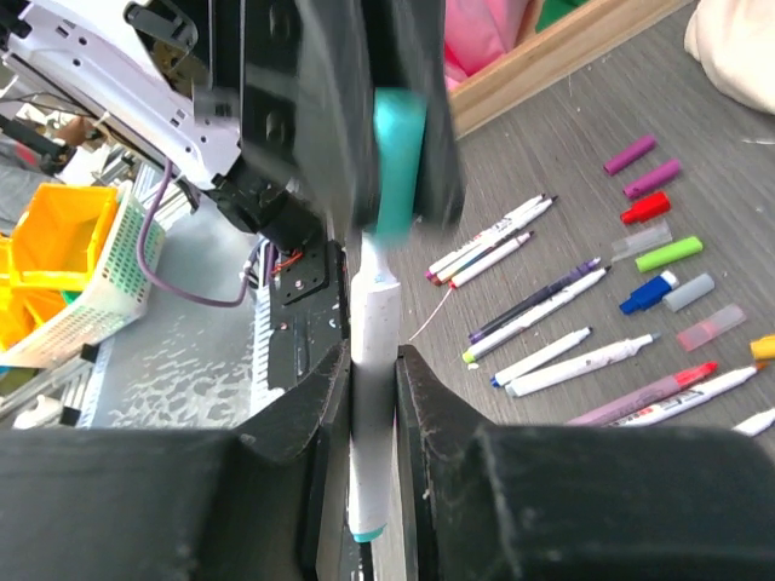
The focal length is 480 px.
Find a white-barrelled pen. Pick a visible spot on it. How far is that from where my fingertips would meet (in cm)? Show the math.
Where the fingertips would meet: at (374, 353), depth ≈ 14.9 cm
White-barrelled pen: at (572, 339), depth ≈ 34.9 cm
Forward = object depth - fingertip depth = 34.9 - 14.9 = 20.0 cm
Right of the fingertips ≈ 14.3 cm
Down from the fingertips ≈ 1.4 cm
Straight-line distance = √(forward² + right² + down²) = √(20.0² + 14.3² + 1.4²) = 24.6 cm
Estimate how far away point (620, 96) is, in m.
0.440
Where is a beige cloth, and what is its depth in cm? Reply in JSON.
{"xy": [730, 33], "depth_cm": 36.8}
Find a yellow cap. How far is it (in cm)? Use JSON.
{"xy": [763, 350], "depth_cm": 27.7}
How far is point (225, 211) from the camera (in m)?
0.521
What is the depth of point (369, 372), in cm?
12.5
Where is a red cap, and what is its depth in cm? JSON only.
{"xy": [655, 205], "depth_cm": 35.7}
